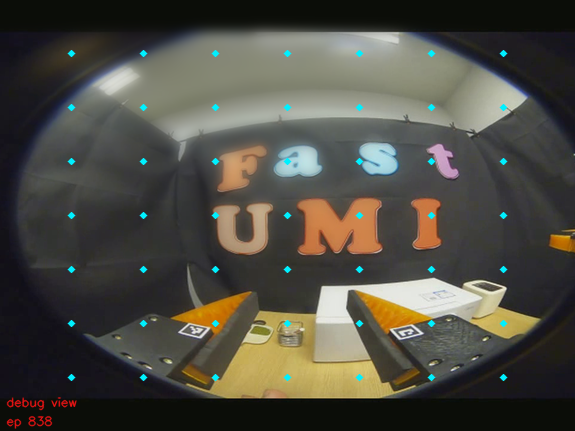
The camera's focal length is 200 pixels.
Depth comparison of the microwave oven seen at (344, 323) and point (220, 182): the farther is point (220, 182).
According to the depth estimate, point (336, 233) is 79.0 cm from the camera.
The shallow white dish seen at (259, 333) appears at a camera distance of 62.2 cm.
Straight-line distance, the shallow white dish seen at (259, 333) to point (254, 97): 178.7 cm.
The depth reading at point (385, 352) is 6.0 cm.
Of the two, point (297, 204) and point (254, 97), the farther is point (254, 97).
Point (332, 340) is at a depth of 32.5 cm.
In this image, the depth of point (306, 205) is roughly 85.6 cm.
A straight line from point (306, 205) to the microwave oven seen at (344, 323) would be 61.8 cm long.
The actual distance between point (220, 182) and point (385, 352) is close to 111.4 cm.
